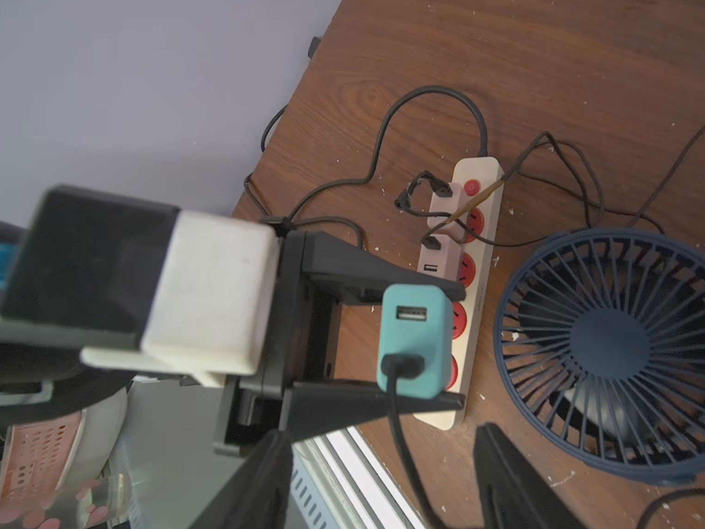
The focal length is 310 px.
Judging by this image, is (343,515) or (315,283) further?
(343,515)

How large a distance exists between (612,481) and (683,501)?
0.122 ft

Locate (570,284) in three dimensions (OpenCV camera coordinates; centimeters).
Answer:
(13.4, 1.1, 18.1)

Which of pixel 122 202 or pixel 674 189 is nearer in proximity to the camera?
pixel 122 202

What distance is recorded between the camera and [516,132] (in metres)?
0.310

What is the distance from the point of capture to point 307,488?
39.3 centimetres

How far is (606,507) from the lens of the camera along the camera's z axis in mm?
211

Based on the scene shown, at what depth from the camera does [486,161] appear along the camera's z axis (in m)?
0.294

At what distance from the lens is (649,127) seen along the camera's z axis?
24.4 centimetres

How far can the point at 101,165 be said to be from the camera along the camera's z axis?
1.555 feet

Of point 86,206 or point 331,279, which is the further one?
point 331,279

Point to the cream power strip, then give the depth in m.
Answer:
[475, 256], 0.281 m

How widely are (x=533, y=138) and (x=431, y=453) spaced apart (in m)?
0.310

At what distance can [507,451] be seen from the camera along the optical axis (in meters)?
0.078

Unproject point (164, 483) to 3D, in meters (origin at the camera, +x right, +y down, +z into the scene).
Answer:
(-0.337, 0.368, 0.577)

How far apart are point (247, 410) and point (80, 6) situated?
0.522 metres

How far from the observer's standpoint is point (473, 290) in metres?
0.277

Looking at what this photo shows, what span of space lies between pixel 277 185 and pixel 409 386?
1.576 ft
